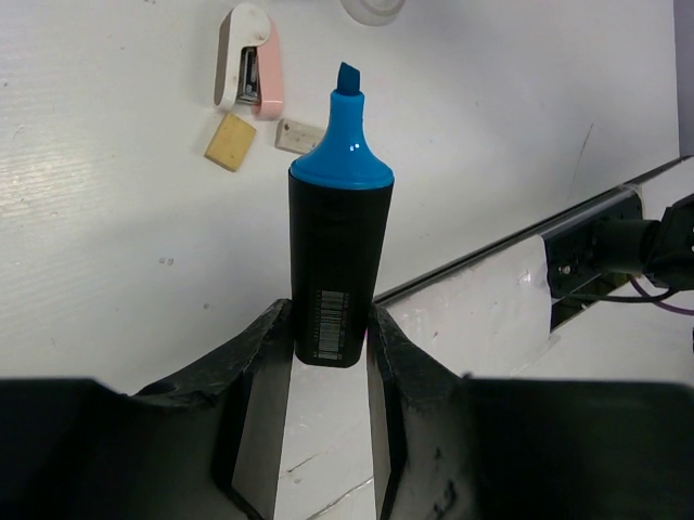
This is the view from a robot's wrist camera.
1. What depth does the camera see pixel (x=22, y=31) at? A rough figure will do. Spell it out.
twenty-three centimetres
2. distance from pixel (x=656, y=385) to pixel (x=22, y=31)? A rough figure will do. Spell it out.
thirty-one centimetres
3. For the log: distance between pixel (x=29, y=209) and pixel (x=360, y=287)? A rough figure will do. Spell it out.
twenty-two centimetres
